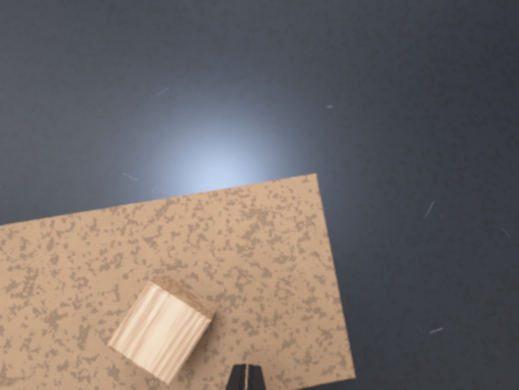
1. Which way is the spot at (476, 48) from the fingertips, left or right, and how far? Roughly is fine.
14 cm right to line up with the spot at (476, 48).
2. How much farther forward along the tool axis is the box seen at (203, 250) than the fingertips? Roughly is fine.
Close to 5 cm.
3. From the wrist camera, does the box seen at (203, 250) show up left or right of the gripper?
Should be left.
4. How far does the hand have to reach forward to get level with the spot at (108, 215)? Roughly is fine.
5 cm along the approach axis.
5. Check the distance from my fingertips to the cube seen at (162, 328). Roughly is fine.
Looks like 4 cm.
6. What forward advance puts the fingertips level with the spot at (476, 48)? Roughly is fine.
Estimated 12 cm.
